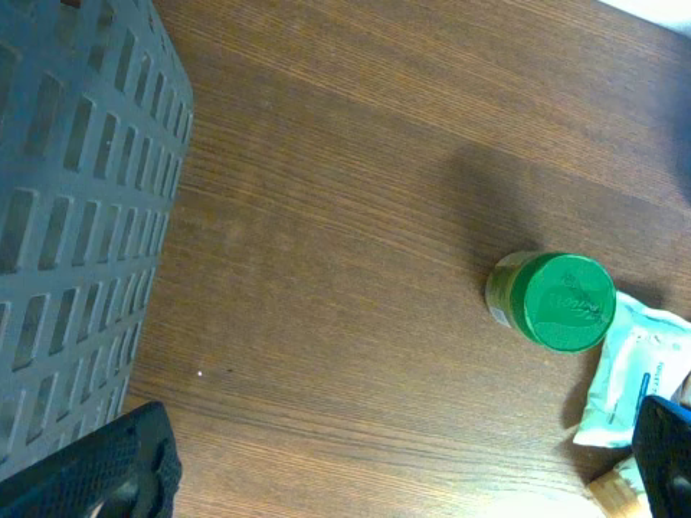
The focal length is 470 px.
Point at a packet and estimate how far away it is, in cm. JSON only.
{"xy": [654, 343], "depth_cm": 38.0}
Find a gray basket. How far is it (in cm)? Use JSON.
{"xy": [68, 91], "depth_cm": 15.7}
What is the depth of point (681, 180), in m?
0.412
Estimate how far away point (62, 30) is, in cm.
14.5
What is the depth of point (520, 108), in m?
0.389
